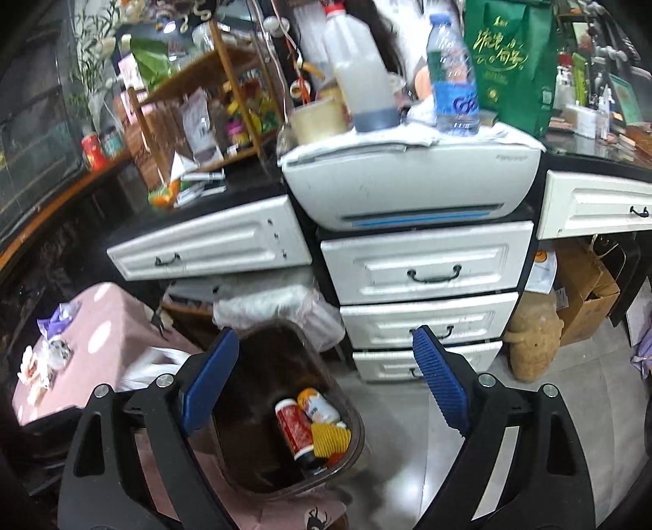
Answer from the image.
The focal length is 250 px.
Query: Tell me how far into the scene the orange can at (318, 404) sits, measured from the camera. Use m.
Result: 0.522
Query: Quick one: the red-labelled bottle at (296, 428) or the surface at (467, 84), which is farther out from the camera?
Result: red-labelled bottle at (296, 428)
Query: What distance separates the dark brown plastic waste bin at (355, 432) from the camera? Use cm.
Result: 25.3
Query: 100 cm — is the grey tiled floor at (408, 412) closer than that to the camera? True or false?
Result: true
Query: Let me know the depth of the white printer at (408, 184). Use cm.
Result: 32.8
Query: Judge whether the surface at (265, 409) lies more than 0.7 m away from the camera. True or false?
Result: false
